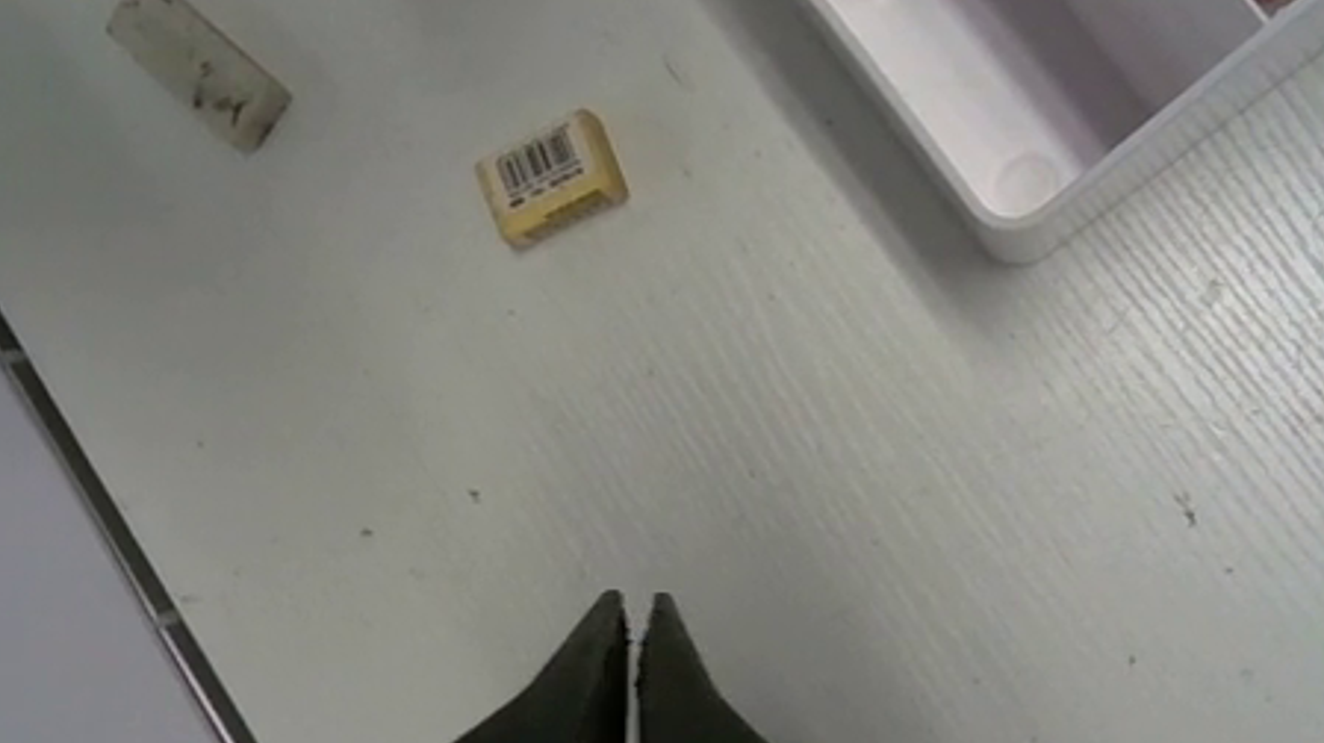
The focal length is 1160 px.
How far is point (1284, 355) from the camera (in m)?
0.253
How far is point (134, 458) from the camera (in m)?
0.342
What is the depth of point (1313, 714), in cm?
25.6
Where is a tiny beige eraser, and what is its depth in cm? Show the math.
Location: (157, 25)
Opposite edges: (172, 91), (223, 33)
Apparent span = sqrt((223 - 172)^2 + (91 - 33)^2) = 77 px
True span ≈ 2.1 cm
Depth = focal length * true span / apparent span = 1160 * 2.1 / 77 = 31.6 cm
